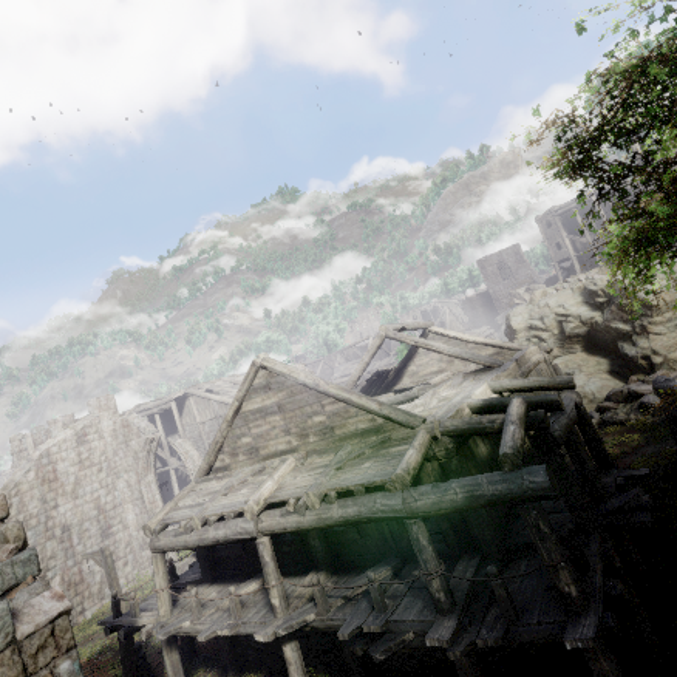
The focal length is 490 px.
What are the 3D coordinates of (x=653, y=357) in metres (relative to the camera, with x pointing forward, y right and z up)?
(27.47, 15.72, -0.85)

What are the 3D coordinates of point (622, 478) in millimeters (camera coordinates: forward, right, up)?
(14525, 7371, -3632)

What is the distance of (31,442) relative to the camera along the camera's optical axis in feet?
116

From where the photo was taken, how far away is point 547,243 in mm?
59566

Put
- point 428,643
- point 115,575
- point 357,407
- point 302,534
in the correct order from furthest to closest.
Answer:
1. point 115,575
2. point 302,534
3. point 357,407
4. point 428,643

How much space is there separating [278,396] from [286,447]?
156cm

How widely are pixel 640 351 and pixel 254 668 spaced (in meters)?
23.7

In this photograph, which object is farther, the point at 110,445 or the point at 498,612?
the point at 110,445

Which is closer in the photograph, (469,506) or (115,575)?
(469,506)

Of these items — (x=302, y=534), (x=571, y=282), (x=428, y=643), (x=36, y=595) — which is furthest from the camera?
(x=571, y=282)

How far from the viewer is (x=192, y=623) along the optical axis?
14.0 meters

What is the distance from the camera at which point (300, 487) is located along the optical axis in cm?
1300

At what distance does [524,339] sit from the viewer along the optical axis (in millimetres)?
35128

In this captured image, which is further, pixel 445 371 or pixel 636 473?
pixel 445 371

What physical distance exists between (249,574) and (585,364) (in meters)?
24.4

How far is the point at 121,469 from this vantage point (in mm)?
31122

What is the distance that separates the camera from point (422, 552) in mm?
10773

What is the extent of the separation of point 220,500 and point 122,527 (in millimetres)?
19973

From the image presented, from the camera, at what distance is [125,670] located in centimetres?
1578

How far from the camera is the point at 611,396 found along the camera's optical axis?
26.9 meters

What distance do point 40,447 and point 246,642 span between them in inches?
742

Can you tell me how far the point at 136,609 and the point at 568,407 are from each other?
14.0m

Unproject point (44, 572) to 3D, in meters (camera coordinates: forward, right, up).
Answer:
(25.78, -15.74, -12.44)
